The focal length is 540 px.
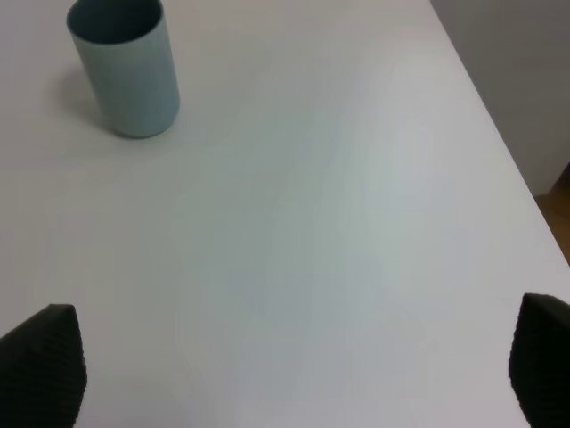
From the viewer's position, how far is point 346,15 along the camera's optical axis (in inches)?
23.90

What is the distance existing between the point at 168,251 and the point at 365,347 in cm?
15.8

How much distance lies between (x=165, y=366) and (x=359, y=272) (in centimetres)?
15.2

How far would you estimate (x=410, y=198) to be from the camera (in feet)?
1.471

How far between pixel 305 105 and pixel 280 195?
11.4 centimetres

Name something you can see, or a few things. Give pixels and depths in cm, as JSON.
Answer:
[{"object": "teal cup", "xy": [126, 67], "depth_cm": 40.2}]

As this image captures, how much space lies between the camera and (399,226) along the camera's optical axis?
1.407 feet

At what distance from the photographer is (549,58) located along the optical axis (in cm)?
92.8

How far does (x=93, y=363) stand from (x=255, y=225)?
151 millimetres

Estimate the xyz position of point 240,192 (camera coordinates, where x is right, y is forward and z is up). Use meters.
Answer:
(-0.038, 0.443, 0.019)

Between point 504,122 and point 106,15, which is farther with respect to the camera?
point 504,122

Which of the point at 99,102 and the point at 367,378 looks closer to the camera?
the point at 367,378

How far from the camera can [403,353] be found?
0.364m

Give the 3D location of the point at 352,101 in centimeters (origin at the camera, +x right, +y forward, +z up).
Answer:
(6.2, 51.9, 10.8)

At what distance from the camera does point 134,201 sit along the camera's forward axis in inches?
16.96

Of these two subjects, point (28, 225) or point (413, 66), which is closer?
point (28, 225)

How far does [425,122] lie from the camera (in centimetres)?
50.6

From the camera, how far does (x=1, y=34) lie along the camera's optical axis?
553 mm
